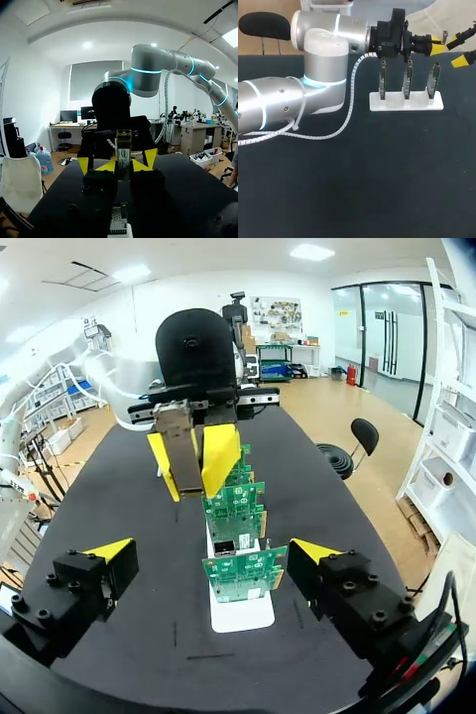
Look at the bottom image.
Roughly how much farther back than the green boards seen at (x=238, y=525) is the surface at (x=201, y=293)?
A. 3.8 m
B. 2.3 m
C. 10.3 m
D. 6.3 m
B
Would the module seen at (x=182, y=441) be more than 0.04 m from the camera in this shot?
A. Yes
B. No
A
depth from camera for the surface at (x=309, y=335)
A. 0.5 m
B. 3.4 m
C. 1.8 m
D. 1.0 m
B
How far from the surface at (x=309, y=335) is the green boards seen at (x=238, y=525)?
A. 4.5 m
B. 2.9 m
A
Estimate the camera's range to the surface at (x=51, y=396).
A. 3.1 m
B. 0.4 m
C. 1.5 m
D. 0.7 m
A
Tell me the distance between the camera and the surface at (x=170, y=299).
A. 3.9 m
B. 6.0 m
C. 1.7 m
D. 2.6 m
D
